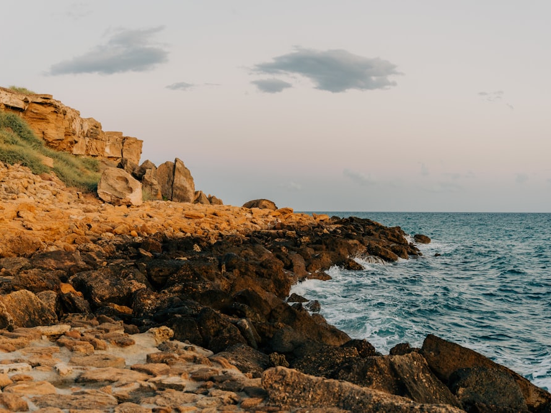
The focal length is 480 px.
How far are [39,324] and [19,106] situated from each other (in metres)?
23.3

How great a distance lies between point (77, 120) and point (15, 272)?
23602mm

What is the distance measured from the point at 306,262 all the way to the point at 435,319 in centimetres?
667

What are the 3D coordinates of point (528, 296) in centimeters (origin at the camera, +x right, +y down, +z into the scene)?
(918, 327, 1747)

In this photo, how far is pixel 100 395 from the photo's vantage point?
4458 mm

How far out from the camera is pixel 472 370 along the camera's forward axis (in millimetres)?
6438

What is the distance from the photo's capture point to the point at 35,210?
15.0 meters

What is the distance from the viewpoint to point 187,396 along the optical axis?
4.61 meters

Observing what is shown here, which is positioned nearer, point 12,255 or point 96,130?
point 12,255

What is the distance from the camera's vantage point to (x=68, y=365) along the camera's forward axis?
543cm

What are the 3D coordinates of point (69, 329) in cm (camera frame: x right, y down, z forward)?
(-284, 170, 660)

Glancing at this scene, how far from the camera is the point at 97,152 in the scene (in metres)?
33.4

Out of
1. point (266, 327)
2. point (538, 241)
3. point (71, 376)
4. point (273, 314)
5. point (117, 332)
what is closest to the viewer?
point (71, 376)

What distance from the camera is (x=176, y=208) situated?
24475 mm

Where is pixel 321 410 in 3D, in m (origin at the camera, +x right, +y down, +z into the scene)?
(0.41, 1.81, 4.25)

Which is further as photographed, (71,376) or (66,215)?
(66,215)

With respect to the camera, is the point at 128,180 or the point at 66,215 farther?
the point at 128,180

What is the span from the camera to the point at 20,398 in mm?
4109

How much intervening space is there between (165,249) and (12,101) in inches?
638

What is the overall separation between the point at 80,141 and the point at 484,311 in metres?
26.1

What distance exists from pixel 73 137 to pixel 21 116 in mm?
3424

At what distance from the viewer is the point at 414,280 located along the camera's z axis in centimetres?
1981

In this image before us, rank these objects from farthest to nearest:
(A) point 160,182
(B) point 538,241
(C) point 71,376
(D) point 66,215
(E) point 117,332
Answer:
(B) point 538,241
(A) point 160,182
(D) point 66,215
(E) point 117,332
(C) point 71,376
